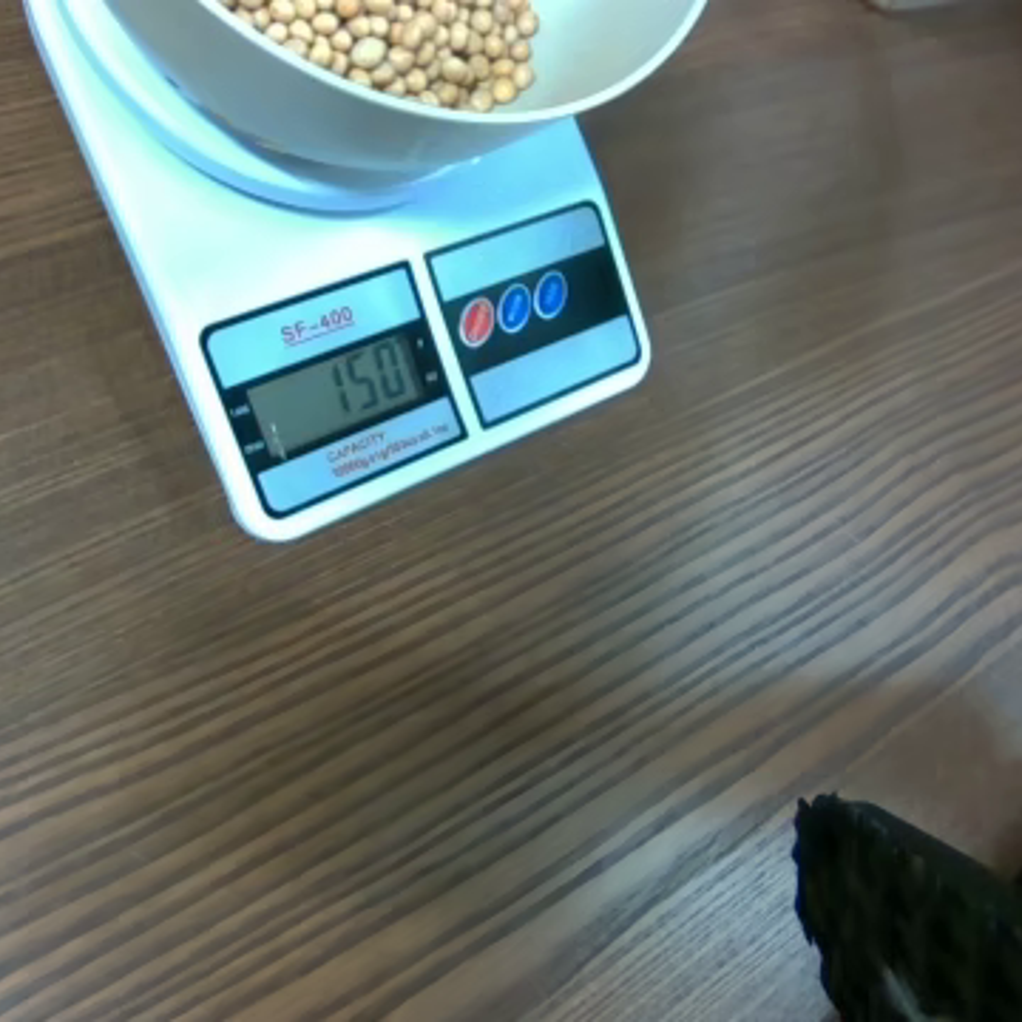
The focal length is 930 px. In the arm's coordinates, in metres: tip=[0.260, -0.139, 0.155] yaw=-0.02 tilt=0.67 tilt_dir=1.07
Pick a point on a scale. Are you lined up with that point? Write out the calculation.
Scale: at (143, 211)
Spot straight below the gripper: (173, 708)
Offset right in the image ~ -0.017 m
Offset up in the image ~ 0.130 m
Image right, in the arm's axes = (cos(yaw), sin(yaw)) = (cos(-0.02), sin(-0.02)) = (1.000, -0.020)
Image up, in the arm's axes = (-sin(yaw), cos(yaw)) = (0.020, 1.000)
Move = offset right * image right + offset up * image up = -0.017 * (1.000, -0.020) + 0.130 * (0.020, 1.000) = (-0.014, 0.130) m
Target = tip + move = (0.260, -0.139) + (-0.014, 0.130) = (0.246, -0.009) m
Length of the move = sqrt((-0.014)**2 + 0.130**2) = 0.131 m
Lined up (within 0.02 m)? 0.131 >= 0.02, so no
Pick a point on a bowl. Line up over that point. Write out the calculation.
Bowl: at (251, 103)
Spot straight below the gripper: (173, 708)
Offset right in the image ~ 0.001 m
Offset up in the image ~ 0.135 m
Image right, in the arm's axes = (cos(yaw), sin(yaw)) = (cos(-0.02), sin(-0.02)) = (1.000, -0.020)
Image up, in the arm's axes = (-sin(yaw), cos(yaw)) = (0.020, 1.000)
Move = offset right * image right + offset up * image up = 0.001 * (1.000, -0.020) + 0.135 * (0.020, 1.000) = (0.004, 0.135) m
Target = tip + move = (0.260, -0.139) + (0.004, 0.135) = (0.264, -0.004) m
Length of the move = sqrt(0.004**2 + 0.135**2) = 0.135 m
Already lined up (within 0.02 m)? 0.135 >= 0.02, so no
